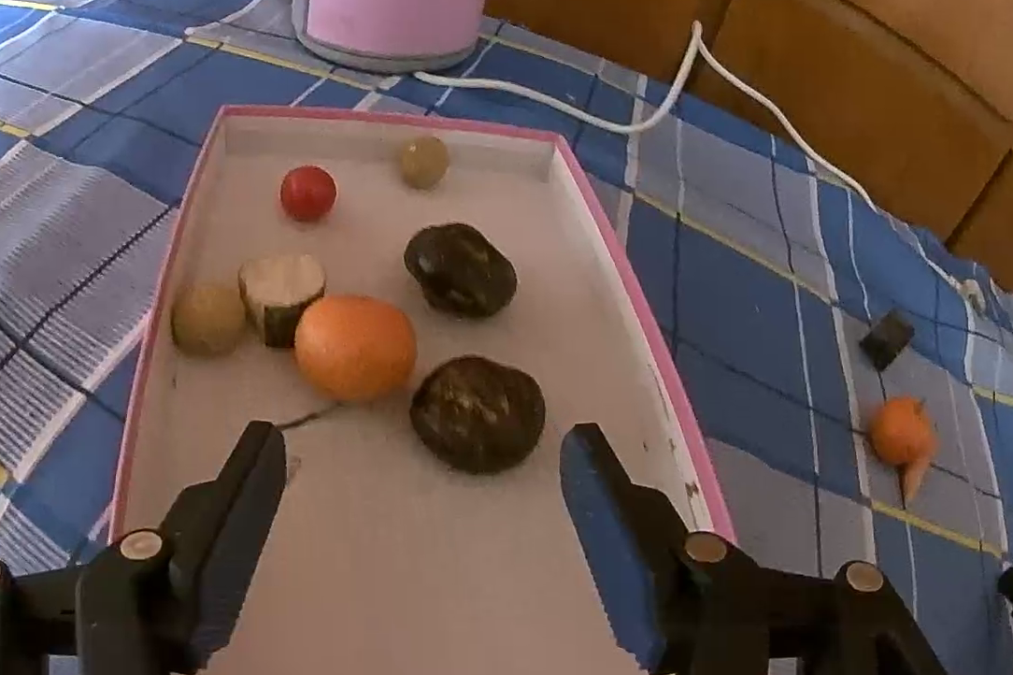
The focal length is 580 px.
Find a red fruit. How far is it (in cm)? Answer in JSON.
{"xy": [308, 192], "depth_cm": 25.7}
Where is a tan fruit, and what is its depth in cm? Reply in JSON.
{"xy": [207, 319], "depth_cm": 19.7}
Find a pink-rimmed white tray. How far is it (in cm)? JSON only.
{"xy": [565, 252], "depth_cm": 28.2}
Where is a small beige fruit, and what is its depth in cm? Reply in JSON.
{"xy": [425, 162], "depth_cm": 29.2}
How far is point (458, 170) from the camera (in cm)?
31.4
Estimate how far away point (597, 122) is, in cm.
39.5
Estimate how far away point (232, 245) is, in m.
0.249
